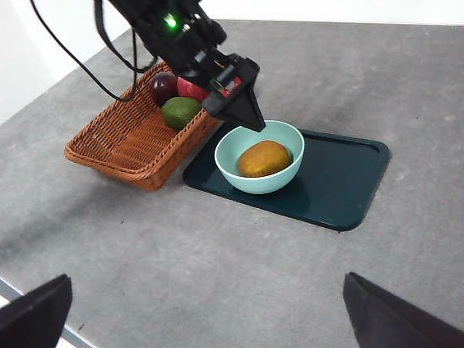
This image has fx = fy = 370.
[INFO] remaining stroke from the jaw tips to the bowl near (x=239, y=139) (centimetres): 43
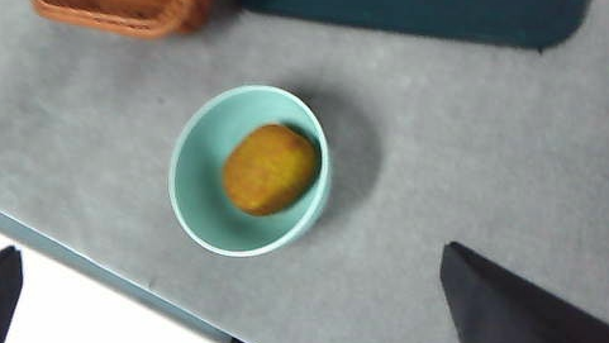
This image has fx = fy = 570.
[INFO] remaining stroke from the jaw tips to the mint-green bowl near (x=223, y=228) (centimetres): 26
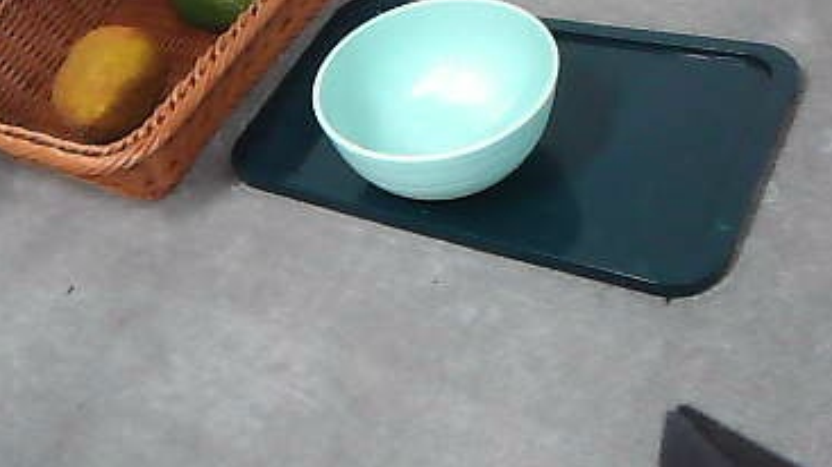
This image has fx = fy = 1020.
[INFO] remaining stroke from the jaw tips to the dark tray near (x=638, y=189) (centimetres): 35
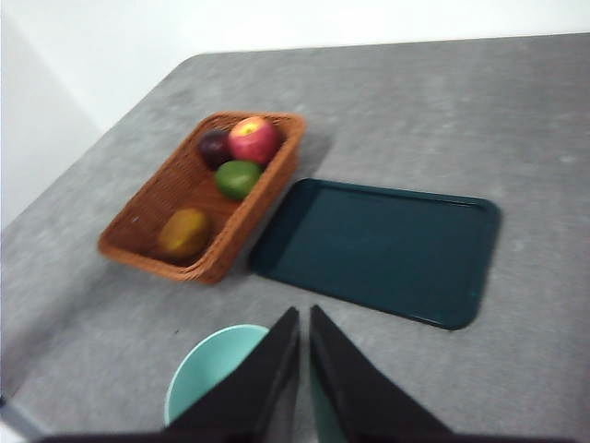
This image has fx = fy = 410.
[INFO] remaining stroke from the jaw tips to the dark green tray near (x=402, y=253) (centimetres): 31
